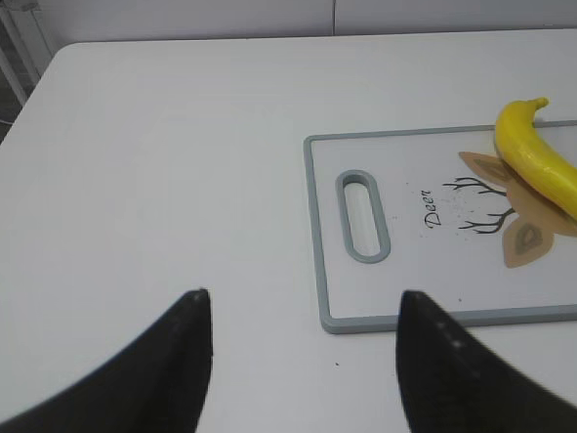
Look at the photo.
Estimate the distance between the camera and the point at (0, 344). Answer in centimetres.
Approximately 38.0 cm.
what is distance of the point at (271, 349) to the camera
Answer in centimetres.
Approximately 36.9 cm.
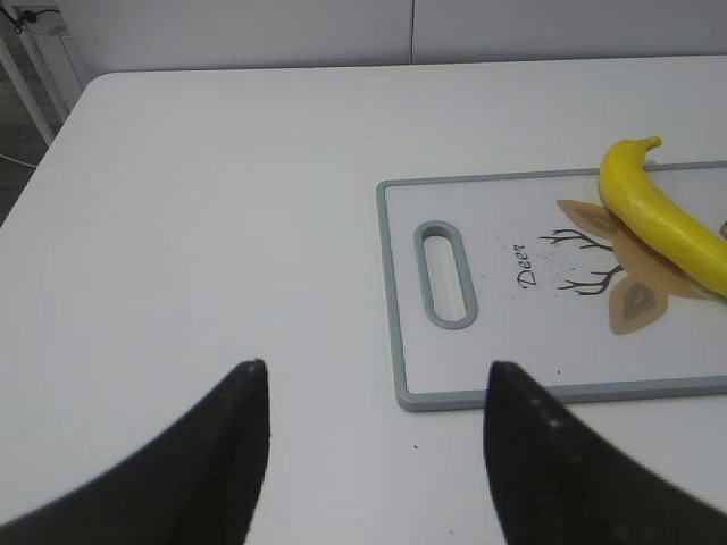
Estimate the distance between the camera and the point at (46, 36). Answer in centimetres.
Approximately 142.6 cm.
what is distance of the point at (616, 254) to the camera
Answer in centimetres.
Approximately 45.3 cm.
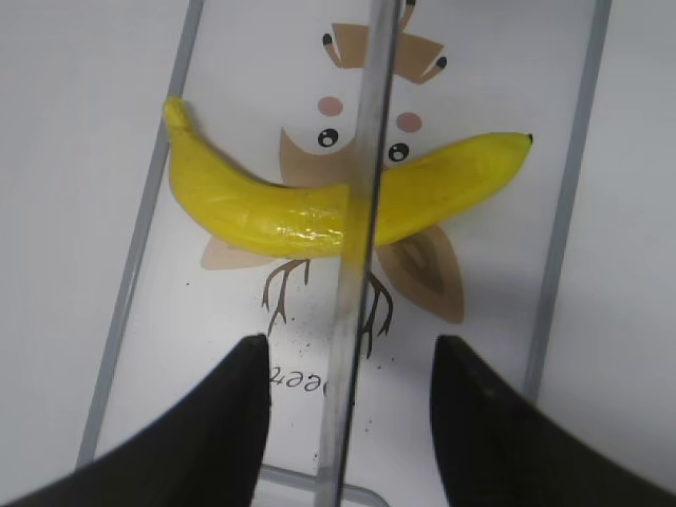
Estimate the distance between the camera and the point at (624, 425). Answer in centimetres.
Approximately 27.1 cm.
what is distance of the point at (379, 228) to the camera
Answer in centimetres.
Approximately 24.3 cm.
